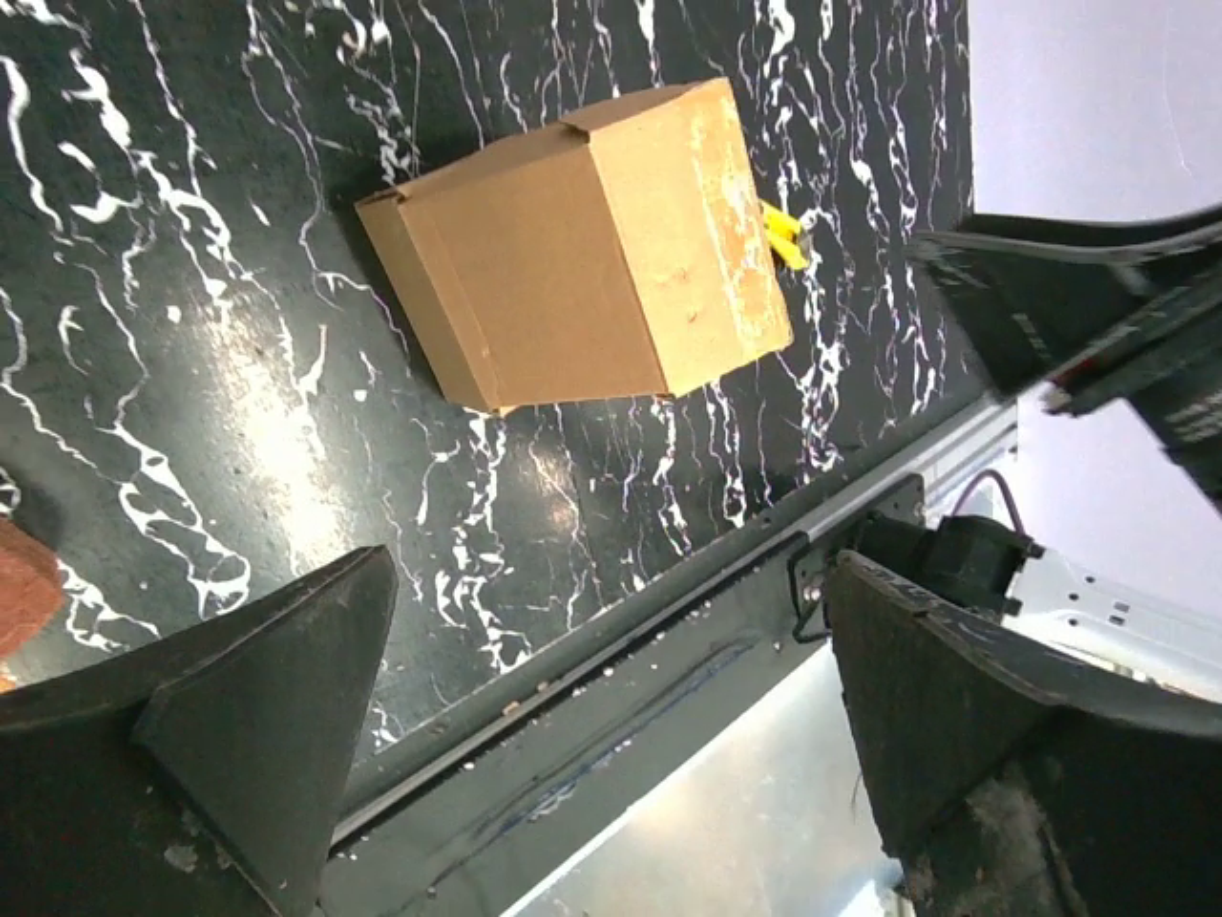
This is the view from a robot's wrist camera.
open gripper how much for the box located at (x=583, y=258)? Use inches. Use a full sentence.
Width-wise, the box located at (x=583, y=258) comes in at 4.5 inches.
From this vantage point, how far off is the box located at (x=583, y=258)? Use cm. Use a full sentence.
From where the picture was taken, the box located at (x=583, y=258) is about 29.0 centimeters away.
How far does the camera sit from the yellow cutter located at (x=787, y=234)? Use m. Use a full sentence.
The camera is separated from the yellow cutter located at (x=787, y=234) by 0.552 meters.
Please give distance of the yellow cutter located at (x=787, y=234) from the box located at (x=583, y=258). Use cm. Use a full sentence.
The yellow cutter located at (x=787, y=234) and the box located at (x=583, y=258) are 31.2 centimeters apart.
